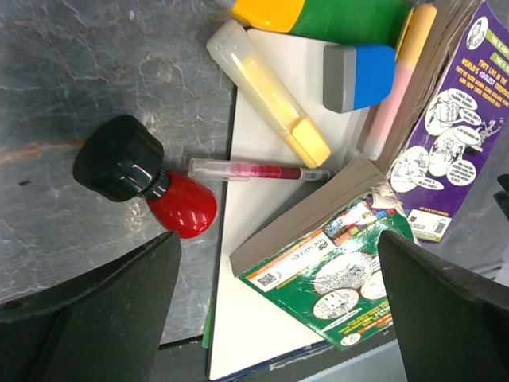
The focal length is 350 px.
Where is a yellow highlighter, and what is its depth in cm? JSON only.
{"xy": [236, 55], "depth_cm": 18.9}
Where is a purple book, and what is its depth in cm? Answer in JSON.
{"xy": [491, 68], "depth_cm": 28.3}
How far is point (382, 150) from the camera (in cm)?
27.4
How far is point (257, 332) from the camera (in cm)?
32.6
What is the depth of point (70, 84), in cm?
16.5
